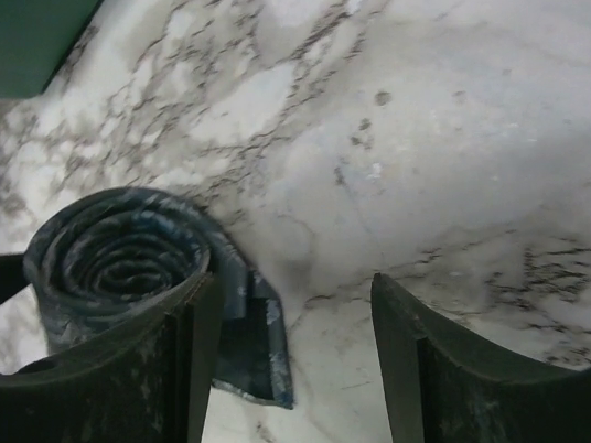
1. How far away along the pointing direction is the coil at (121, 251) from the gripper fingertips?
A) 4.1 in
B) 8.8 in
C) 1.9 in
C
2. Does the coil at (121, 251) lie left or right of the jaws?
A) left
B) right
A
